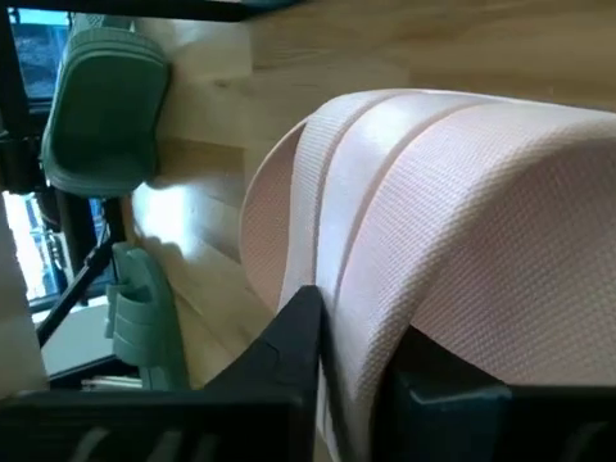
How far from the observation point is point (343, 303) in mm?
84

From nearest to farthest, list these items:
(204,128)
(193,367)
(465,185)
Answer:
(465,185)
(204,128)
(193,367)

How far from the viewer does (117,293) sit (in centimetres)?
52.2

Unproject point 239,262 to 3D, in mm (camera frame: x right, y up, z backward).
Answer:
(-52, -24, -312)

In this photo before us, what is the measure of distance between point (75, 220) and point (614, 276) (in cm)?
95.7

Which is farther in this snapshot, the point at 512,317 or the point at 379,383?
the point at 512,317

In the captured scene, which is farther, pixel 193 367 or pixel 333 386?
pixel 193 367

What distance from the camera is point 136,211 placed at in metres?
0.550

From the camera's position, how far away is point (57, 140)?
368mm

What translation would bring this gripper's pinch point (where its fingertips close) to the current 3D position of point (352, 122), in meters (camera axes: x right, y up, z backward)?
(0.005, 0.047, -0.001)

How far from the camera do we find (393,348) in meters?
0.069

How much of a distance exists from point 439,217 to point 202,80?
27.7cm

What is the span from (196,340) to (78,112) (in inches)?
9.93

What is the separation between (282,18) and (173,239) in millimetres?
290

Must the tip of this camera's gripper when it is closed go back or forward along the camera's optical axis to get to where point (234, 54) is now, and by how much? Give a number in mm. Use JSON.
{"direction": "forward", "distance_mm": 147}

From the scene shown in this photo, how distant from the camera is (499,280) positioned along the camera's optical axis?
0.380ft

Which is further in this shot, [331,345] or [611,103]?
[611,103]

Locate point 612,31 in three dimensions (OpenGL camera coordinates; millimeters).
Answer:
(74, 49, -103)

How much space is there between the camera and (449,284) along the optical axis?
12.1cm

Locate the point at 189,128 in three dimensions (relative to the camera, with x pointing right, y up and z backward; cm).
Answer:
(-9.9, 8.5, -34.4)

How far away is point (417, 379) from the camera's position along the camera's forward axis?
0.062 meters

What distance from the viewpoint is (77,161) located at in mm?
390

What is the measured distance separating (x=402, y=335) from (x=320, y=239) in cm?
3.9

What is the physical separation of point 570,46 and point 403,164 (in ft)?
0.221

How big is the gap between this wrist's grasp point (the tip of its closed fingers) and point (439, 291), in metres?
0.034

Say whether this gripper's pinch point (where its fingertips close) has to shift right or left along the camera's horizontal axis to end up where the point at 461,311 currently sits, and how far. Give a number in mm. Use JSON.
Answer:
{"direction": "right", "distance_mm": 38}

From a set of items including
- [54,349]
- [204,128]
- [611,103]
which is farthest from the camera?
[54,349]
